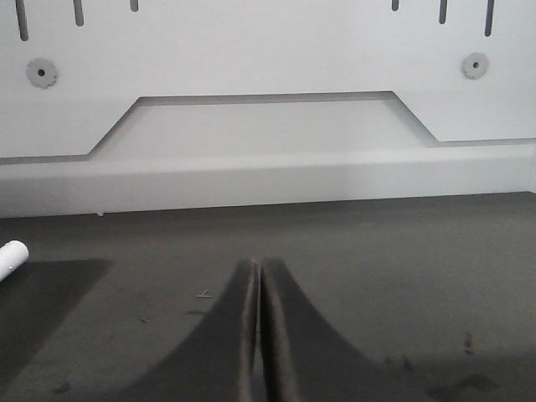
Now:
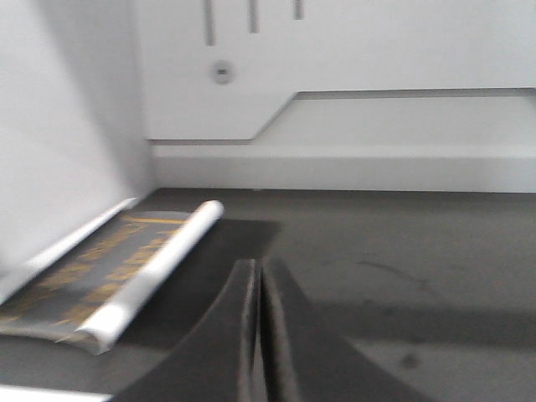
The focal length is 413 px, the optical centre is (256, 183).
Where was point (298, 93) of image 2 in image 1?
[141, 98]
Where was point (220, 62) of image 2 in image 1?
[39, 61]
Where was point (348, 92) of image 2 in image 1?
[201, 98]
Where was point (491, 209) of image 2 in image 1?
[352, 223]
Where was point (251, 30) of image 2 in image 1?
[77, 22]
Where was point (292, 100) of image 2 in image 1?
[135, 107]
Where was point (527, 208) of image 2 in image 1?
[388, 219]
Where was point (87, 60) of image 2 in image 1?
out of view
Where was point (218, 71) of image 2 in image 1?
[36, 72]
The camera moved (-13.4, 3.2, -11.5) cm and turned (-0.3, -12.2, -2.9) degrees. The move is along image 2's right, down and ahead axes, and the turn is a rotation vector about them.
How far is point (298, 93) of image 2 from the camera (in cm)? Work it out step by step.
Same point in image 1: (141, 98)
Lens distortion: small
Corrected for the turn = (141, 98) rotated by (0.3, 12.2, 2.9) degrees = (236, 95)
Disparity in x = 236 − 298 = -62 px
Pixels from centre = 236 − 256 = -20 px
Depth = (focal length × move right − pixels from centre × move ahead) ÷ disparity = (413 × (-13.4) − (-20) × (-11.5)) ÷ (-62) = (-5534.2 − 230) ÷ (-62) = -5764.2 ÷ (-62) = 93.0 cm
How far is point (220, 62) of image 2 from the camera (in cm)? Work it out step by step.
Same point in image 1: (39, 61)
Lens distortion: small
Corrected for the turn = (39, 61) rotated by (0.3, 12.2, 2.9) degrees = (147, 61)
Disparity in x = 147 − 220 = -73 px
Pixels from centre = 147 − 256 = -109 px
Depth = (focal length × move right − pixels from centre × move ahead) ÷ disparity = (413 × (-13.4) − (-109) × (-11.5)) ÷ (-73) = (-5534.2 − 1253.5) ÷ (-73) = -6787.7 ÷ (-73) = 93.0 cm
